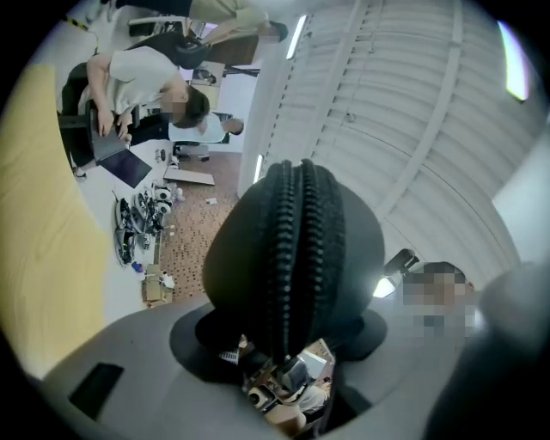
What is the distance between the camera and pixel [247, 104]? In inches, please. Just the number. 200.8
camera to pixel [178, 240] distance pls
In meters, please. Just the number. 2.562
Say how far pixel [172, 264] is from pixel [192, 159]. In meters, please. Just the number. 5.391
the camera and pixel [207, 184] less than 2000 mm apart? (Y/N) N
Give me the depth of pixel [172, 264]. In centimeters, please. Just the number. 214.6
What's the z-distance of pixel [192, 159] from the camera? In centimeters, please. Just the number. 525.5
